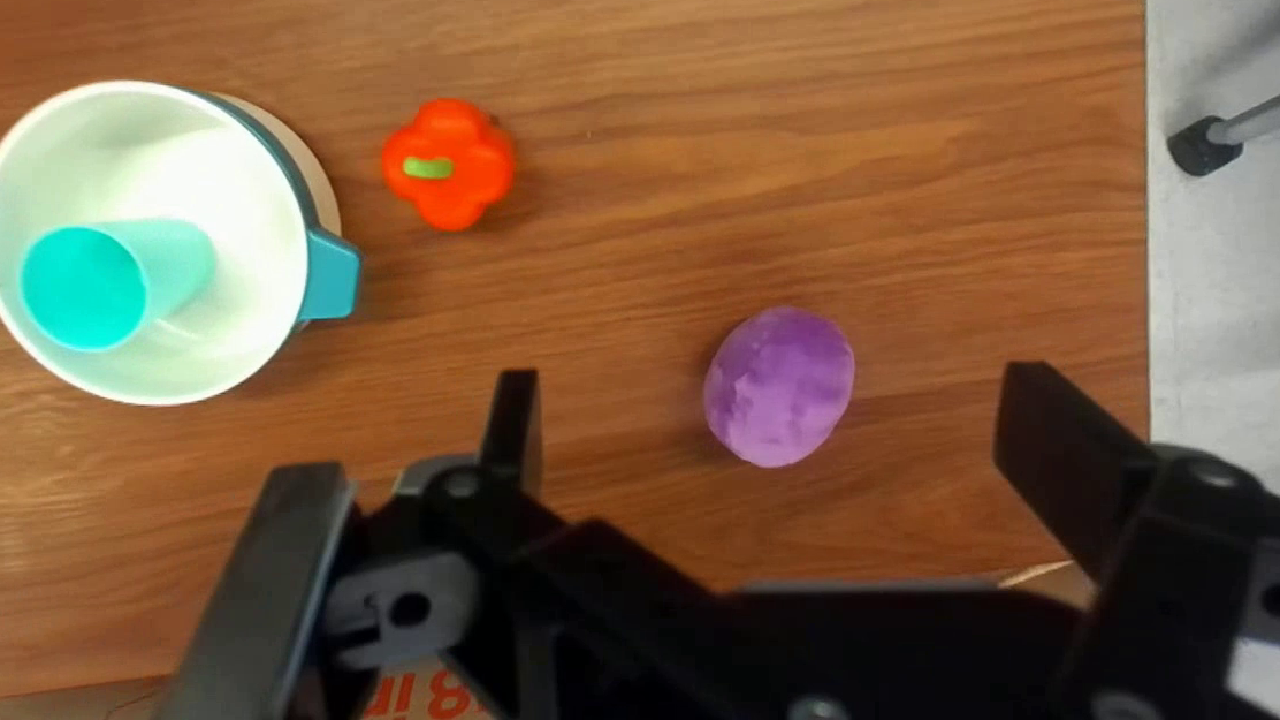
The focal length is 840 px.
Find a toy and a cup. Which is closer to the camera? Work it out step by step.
Toy: pixel (781, 386), depth ≈ 34.9 cm
Cup: pixel (116, 280), depth ≈ 31.7 cm
Compare the depths: 31.7 < 34.9
Closer to the camera: cup
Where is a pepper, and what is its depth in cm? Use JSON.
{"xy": [449, 166], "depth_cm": 31.5}
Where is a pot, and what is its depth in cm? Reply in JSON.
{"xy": [231, 166], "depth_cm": 36.8}
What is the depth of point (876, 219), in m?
0.385
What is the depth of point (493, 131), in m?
0.335
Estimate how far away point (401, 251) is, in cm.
38.7
